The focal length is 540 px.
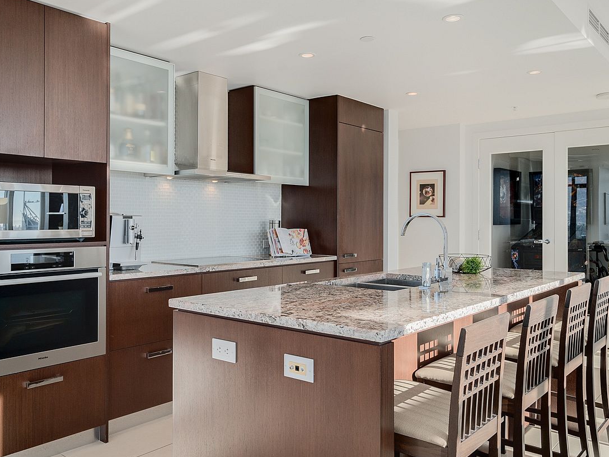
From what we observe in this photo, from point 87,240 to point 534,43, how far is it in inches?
121

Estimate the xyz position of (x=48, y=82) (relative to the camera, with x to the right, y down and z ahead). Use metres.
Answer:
(-1.38, -0.78, 2.85)

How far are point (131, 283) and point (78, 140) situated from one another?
0.90 m

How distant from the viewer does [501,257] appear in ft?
20.7

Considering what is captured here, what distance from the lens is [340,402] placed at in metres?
1.71

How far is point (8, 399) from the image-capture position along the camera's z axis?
2.68 m

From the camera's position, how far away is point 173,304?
7.18ft

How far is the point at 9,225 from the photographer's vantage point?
268 centimetres

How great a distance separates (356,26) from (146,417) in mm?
2754

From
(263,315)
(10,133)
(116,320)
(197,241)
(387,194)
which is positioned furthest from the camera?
(387,194)

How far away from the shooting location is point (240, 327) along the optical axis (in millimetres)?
1974

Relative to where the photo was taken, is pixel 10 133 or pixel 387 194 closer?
pixel 10 133

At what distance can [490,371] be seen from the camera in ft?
6.15

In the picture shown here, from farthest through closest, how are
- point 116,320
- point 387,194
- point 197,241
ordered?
1. point 387,194
2. point 197,241
3. point 116,320

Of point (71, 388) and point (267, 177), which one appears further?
point (267, 177)

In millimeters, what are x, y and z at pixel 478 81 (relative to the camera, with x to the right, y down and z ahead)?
(1425, -1208, 4468)

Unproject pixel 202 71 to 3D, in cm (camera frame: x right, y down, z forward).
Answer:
(-78, -120, 408)

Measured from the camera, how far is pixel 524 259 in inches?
243

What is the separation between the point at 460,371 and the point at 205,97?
3.06 metres

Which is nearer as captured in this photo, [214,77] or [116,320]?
[116,320]

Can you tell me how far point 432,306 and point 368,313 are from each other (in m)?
0.34

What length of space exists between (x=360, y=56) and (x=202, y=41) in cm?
109

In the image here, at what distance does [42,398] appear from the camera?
2817 mm
